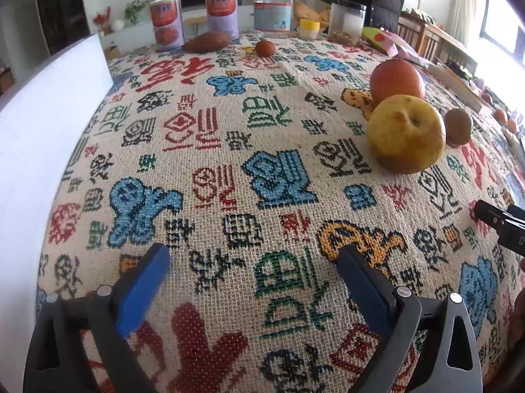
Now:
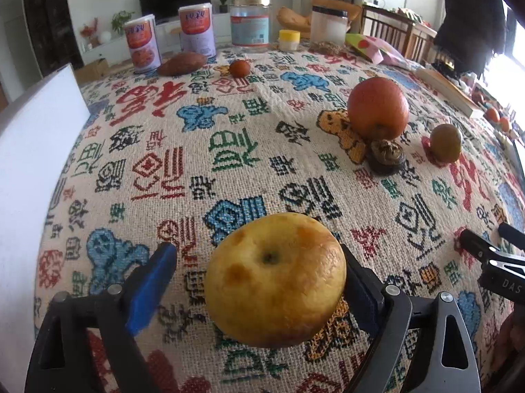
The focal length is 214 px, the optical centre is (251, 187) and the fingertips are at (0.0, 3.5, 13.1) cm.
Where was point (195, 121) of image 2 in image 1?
[226, 88]
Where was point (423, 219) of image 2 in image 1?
[441, 186]
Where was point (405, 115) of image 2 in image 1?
[421, 93]
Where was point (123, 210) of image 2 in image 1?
[154, 160]
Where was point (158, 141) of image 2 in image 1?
[190, 103]
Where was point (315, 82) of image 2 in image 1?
[336, 66]
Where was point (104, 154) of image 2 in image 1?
[131, 114]
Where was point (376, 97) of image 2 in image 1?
[396, 75]
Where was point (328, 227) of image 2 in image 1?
[360, 180]
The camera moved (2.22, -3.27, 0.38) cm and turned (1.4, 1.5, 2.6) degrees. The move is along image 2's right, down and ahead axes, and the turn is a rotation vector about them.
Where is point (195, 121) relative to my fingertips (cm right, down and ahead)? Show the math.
Same point in image 1: (226, 88)
Lens distortion: too large to triangulate
Depth ≈ 22.1 cm
Right of the camera ≈ -6.1 cm
Down from the camera ≈ -7.2 cm
Offset = (right, down, depth) - fingertips = (-6.1, -7.2, 22.1) - (0.0, 3.5, 13.1) = (-6.1, -10.7, 9.0) cm
Between the fingers? no
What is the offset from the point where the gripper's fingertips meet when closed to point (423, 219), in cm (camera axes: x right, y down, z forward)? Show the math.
Same point in image 1: (441, 186)
Lens distortion: too large to triangulate
Depth ≈ 13.8 cm
Right of the camera ≈ 14.8 cm
Down from the camera ≈ 2.8 cm
Offset = (right, down, depth) - fingertips = (14.8, 2.8, 13.8) - (0.0, 3.5, 13.1) = (14.8, -0.7, 0.7) cm
Between the fingers? no
